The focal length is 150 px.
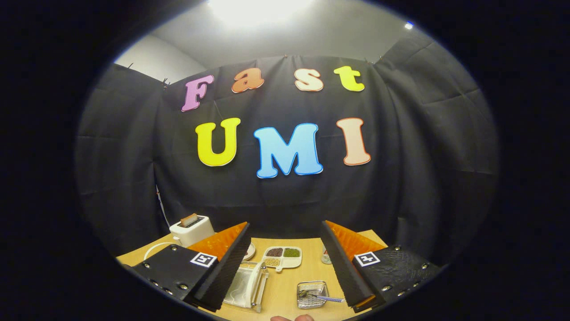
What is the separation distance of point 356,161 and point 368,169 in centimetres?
8.8

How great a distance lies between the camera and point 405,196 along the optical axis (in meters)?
0.63

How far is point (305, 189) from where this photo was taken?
2.420ft

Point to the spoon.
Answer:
[327,297]

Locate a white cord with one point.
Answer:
(151, 248)

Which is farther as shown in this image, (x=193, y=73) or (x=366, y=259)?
(x=193, y=73)

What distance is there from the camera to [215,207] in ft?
2.46

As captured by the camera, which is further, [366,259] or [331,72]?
[331,72]

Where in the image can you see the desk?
(285, 289)

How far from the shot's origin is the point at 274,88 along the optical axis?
74.0 cm

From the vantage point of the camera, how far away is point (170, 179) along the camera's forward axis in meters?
0.74

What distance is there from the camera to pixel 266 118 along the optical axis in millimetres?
743

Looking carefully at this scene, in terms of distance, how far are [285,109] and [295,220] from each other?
2.257 feet

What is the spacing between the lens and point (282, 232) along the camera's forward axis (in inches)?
29.15

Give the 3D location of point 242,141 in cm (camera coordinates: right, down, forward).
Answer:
(-25.1, -15.2, 74.5)

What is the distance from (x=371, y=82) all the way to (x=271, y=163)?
2.949 ft

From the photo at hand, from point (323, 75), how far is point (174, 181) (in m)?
1.24

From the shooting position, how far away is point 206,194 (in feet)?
2.45

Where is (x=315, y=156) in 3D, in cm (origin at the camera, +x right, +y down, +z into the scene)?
(13.3, -5.6, 73.5)

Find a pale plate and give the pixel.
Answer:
[250, 252]
